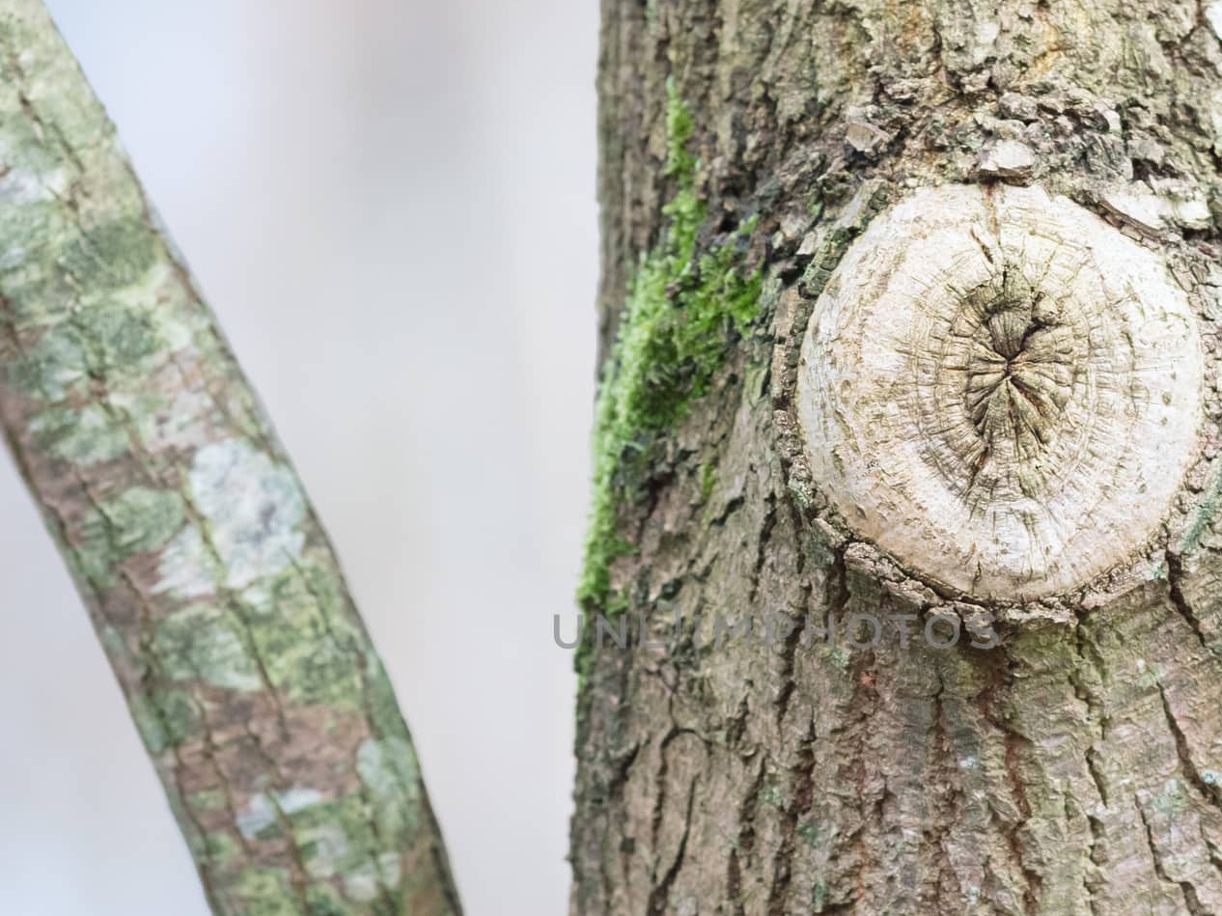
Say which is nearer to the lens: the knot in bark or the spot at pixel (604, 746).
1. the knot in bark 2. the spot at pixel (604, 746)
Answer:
1
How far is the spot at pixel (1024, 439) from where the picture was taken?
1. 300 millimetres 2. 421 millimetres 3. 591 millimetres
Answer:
2
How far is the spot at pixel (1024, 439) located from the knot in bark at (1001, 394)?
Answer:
10 millimetres
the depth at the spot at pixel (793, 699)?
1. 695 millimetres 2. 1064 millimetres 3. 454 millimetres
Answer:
3
